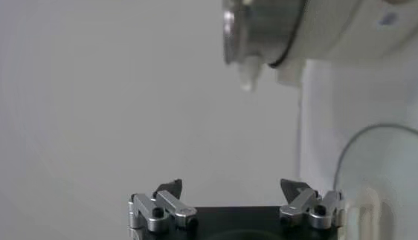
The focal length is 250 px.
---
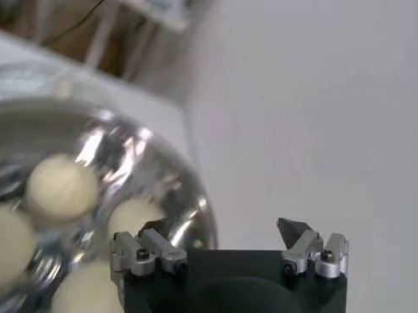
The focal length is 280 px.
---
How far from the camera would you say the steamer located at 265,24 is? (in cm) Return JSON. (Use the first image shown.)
{"answer_cm": 26.2}
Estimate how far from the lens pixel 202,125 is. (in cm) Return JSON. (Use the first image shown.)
{"answer_cm": 65.4}
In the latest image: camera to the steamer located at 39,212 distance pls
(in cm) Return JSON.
{"answer_cm": 31.6}
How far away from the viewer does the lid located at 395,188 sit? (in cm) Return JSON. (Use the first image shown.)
{"answer_cm": 30.8}
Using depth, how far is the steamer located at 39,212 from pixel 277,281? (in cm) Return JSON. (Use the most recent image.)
{"answer_cm": 28.7}
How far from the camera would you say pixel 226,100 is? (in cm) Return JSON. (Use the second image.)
{"answer_cm": 71.3}
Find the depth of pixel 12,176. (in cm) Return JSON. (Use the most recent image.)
{"answer_cm": 32.7}
